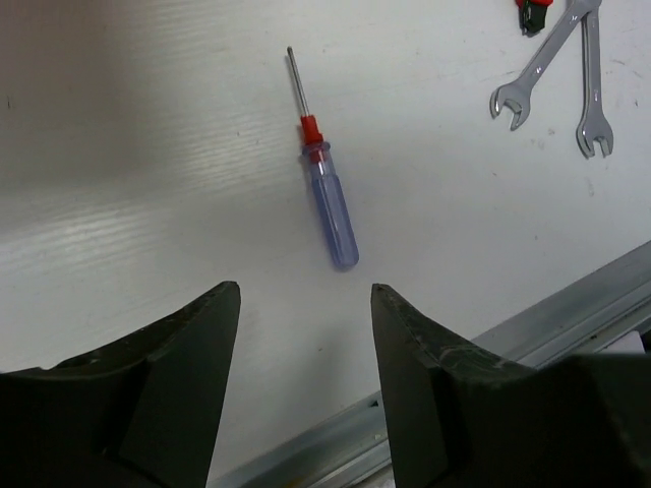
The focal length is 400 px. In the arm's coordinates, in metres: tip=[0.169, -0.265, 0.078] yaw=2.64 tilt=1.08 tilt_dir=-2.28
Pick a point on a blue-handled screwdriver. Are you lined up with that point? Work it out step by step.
Blue-handled screwdriver: at (327, 185)
Going straight down, the gripper lands at: (263, 297)
Offset right in the image ≈ 0.031 m
Offset up in the image ≈ 0.062 m
Image right, in the arm's axes = (cos(yaw), sin(yaw)) = (cos(2.64), sin(2.64)) = (-0.877, 0.481)
Image up, in the arm's axes = (-sin(yaw), cos(yaw)) = (-0.481, -0.877)
Move = offset right · image right + offset up · image up = 0.031 · (-0.877, 0.481) + 0.062 · (-0.481, -0.877) = (-0.057, -0.039) m
New position = tip + move = (0.169, -0.265) + (-0.057, -0.039) = (0.112, -0.304) m
Distance to move = √((-0.057)² + (-0.039)²) = 0.069 m
Lined up (within 0.02 m)? 0.069 ≥ 0.02, so no
